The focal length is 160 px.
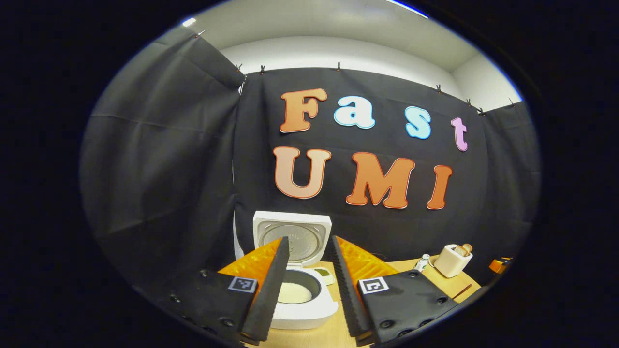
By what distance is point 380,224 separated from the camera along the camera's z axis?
2.573 feet

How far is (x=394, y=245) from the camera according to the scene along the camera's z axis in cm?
76.7

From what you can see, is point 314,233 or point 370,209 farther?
point 370,209

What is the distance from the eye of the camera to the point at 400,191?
2.477 ft

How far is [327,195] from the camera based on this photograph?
837 mm

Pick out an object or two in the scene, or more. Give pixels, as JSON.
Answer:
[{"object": "tabletop", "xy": [437, 281]}]

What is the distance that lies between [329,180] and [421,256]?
0.923 metres

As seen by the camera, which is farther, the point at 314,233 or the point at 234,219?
the point at 234,219

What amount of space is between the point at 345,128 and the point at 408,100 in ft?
1.659

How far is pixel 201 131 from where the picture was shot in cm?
61.3

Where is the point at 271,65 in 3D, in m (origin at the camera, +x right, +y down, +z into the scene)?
(-0.294, -0.951, 0.865)

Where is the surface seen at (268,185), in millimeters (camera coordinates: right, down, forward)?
(-255, 71, 924)

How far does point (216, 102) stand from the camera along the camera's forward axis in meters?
0.676

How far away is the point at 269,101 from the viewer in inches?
34.53

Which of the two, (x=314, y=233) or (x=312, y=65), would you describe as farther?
(x=312, y=65)

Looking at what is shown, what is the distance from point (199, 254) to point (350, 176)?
3.259 ft

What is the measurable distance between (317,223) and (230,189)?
71.4 cm

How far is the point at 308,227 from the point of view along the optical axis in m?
0.452
